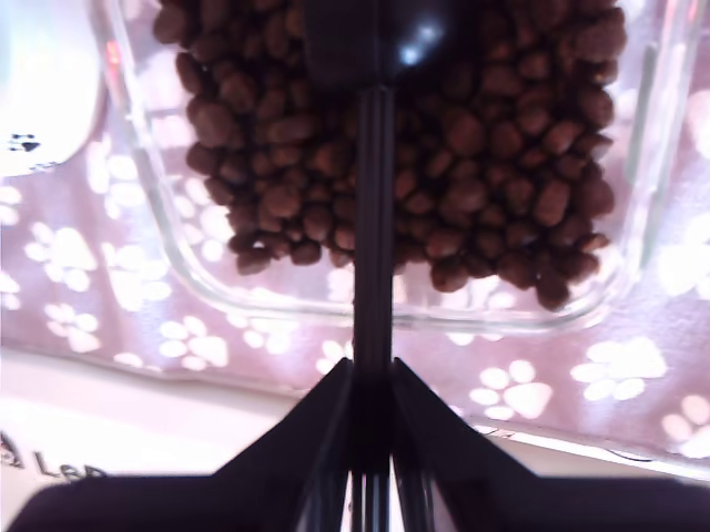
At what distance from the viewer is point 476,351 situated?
0.202 m

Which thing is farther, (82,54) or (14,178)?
(14,178)

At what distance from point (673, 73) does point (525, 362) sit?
0.112 metres

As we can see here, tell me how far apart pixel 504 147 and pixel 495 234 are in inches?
0.83

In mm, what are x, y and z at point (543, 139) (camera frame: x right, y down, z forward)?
(41, -29, 115)

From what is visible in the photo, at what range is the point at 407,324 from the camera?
0.203 metres

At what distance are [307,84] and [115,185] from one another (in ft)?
0.354

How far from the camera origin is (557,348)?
193 millimetres

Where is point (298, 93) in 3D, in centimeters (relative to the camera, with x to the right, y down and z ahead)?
(-1.7, -4.6, 13.2)

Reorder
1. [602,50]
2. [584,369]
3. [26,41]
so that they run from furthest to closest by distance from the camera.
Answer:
[584,369], [26,41], [602,50]

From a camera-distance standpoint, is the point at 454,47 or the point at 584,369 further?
the point at 584,369

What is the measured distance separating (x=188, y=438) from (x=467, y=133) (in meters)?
0.216

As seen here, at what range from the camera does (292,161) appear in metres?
0.139

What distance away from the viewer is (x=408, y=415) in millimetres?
98

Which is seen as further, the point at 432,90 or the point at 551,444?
the point at 551,444

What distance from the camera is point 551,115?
11.3cm

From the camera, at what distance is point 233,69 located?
12.8 centimetres

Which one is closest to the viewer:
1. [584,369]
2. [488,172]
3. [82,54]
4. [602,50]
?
[602,50]

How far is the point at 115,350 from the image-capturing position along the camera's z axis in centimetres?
24.8

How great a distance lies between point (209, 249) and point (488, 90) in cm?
13.4

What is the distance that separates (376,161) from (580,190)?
0.047m

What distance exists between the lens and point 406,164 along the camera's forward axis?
13.0cm

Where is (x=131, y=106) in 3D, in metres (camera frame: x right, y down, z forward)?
(-0.083, -0.058, 0.182)
